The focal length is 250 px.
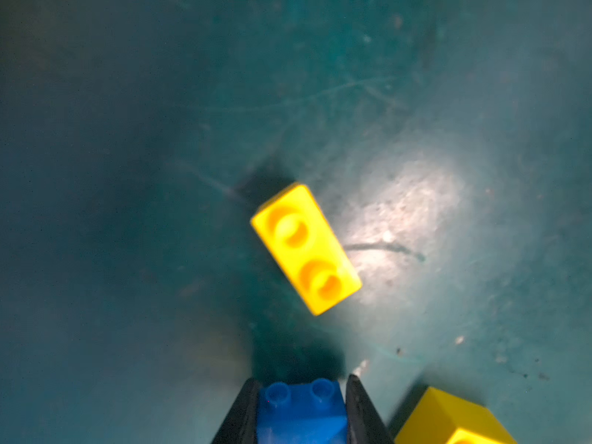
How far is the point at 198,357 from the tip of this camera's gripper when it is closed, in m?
0.04

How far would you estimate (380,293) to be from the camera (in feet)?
0.30

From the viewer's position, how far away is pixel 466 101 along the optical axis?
0.08 m

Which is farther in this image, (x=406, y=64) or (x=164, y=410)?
(x=164, y=410)

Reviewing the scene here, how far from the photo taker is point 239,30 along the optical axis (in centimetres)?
7.1

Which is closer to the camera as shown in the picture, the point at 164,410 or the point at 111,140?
the point at 111,140

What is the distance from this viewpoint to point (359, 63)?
0.07 meters

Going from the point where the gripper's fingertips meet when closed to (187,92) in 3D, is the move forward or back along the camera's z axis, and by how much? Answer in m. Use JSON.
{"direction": "back", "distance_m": 0.017}

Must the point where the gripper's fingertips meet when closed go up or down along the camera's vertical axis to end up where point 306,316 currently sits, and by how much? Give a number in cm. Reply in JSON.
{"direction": "up", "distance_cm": 2.3}

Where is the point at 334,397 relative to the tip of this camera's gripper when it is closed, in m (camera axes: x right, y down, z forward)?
(0.012, 0.001, -0.007)

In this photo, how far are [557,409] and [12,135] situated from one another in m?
0.23

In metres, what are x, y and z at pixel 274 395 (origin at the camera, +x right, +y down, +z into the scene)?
(-0.007, 0.056, 0.083)

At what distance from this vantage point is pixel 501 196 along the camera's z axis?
84mm

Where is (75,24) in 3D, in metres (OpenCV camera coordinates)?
(-0.058, -0.048, 0.070)

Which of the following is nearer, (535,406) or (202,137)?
(202,137)

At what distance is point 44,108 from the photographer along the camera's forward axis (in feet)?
0.24

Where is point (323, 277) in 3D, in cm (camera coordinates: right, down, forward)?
(0.7, 1.4, 6.7)

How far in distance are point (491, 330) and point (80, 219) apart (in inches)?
6.07

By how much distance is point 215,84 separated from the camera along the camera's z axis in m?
0.07

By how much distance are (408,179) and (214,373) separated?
0.323ft

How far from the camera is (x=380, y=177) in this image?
0.266 ft

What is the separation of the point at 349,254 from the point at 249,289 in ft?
0.12

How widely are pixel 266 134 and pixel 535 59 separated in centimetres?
8.3

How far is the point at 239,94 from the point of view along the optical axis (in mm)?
75

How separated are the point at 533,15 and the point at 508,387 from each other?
0.13 m
